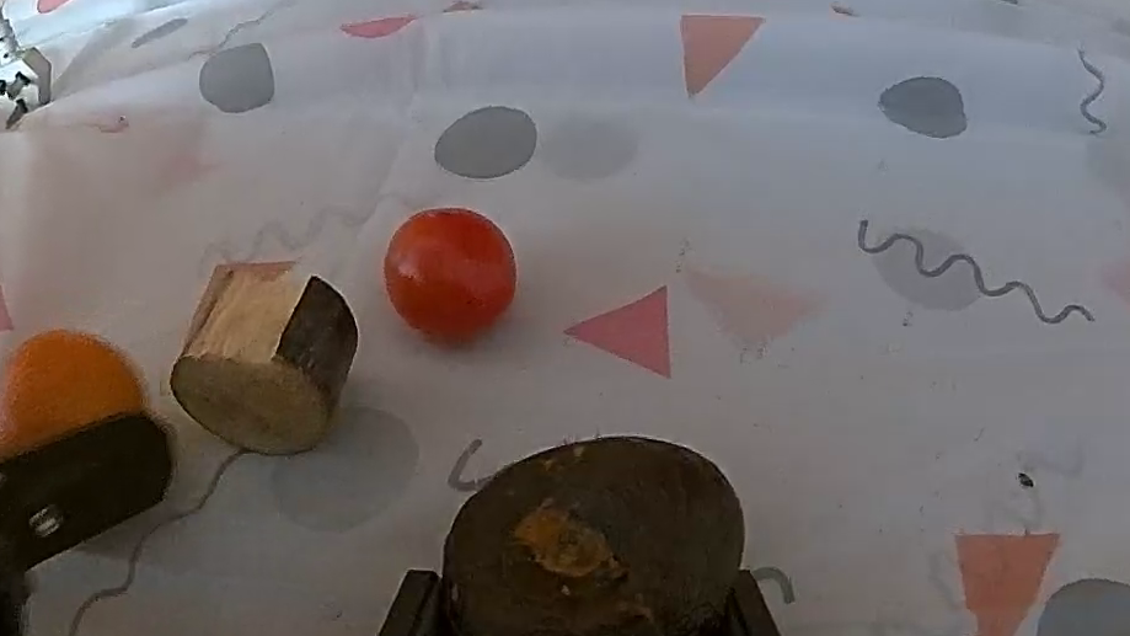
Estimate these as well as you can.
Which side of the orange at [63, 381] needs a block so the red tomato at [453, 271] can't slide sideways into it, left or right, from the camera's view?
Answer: Right.
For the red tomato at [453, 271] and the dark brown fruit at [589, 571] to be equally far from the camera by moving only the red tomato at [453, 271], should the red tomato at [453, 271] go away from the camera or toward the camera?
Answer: Toward the camera.
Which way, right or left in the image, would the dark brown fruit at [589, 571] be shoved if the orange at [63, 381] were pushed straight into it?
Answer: Right.
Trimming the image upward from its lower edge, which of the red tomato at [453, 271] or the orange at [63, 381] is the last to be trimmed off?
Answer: The red tomato.
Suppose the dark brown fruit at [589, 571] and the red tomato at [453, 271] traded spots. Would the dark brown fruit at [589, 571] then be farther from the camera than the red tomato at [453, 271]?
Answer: Yes.
